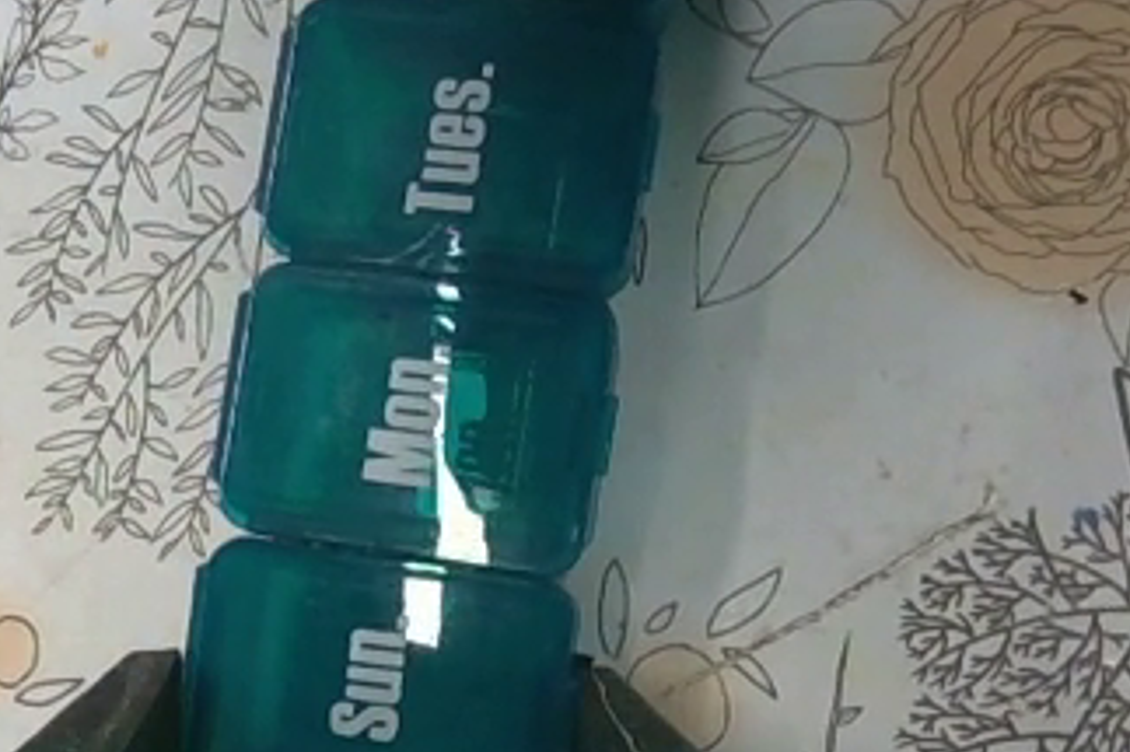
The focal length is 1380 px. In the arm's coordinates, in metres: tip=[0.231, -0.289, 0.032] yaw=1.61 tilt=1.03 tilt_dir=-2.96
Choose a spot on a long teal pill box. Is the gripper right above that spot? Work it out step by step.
Long teal pill box: at (372, 697)
Spot straight below the gripper: (376, 692)
Error right in the picture ≈ 0.003 m
Error up in the picture ≈ 0.000 m
Picture right, in the arm's axes = (cos(yaw), sin(yaw)) = (cos(1.61), sin(1.61)) = (-0.039, 0.999)
Picture up, in the arm's axes = (-sin(yaw), cos(yaw)) = (-0.999, -0.039)
Move = error right · picture right + error up · picture up = 0.003 · (-0.039, 0.999) + 0.000 · (-0.999, -0.039) = (0.000, 0.003) m
Goal = tip + move = (0.231, -0.289) + (0.000, 0.003) = (0.231, -0.286) m
Distance to move = √(0.000² + 0.003²) = 0.003 m
Lined up (within 0.02 m)? 0.003 < 0.02, so yes
